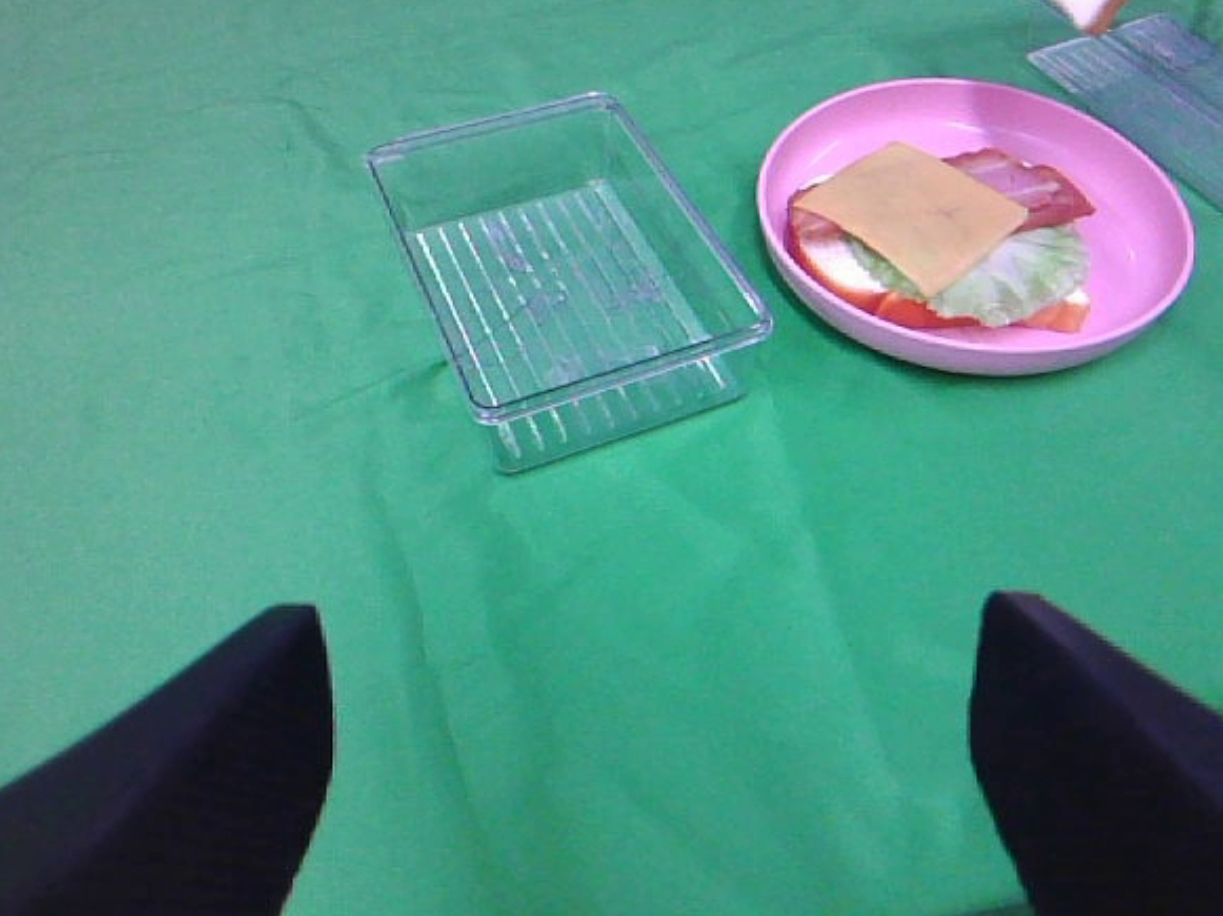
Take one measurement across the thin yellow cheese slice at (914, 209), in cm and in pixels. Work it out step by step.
True size: about 8.4 cm
Edge pixels: (850, 165), (982, 256)
Size in the image = sqrt((982 - 850)^2 + (256 - 165)^2) = 160 px
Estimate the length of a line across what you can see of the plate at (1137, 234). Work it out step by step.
True size: about 20.6 cm
Edge pixels: (759, 184), (1191, 270)
Size in the image = sqrt((1191 - 759)^2 + (270 - 184)^2) = 440 px
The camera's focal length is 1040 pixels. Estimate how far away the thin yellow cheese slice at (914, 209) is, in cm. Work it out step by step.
Distance = focal length * true size / size in the image = 1040 * 8.4 / 160 = 54.6 cm
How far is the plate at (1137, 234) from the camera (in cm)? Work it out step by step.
Distance = focal length * true size / size in the image = 1040 * 20.6 / 440 = 48.7 cm
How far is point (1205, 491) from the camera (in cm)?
44.2
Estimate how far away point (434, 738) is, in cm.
36.9
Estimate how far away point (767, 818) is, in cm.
35.2
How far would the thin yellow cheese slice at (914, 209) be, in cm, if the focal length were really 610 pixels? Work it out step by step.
Distance = focal length * true size / size in the image = 610 * 8.4 / 160 = 32.0 cm
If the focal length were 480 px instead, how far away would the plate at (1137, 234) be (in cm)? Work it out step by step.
Distance = focal length * true size / size in the image = 480 * 20.6 / 440 = 22.5 cm
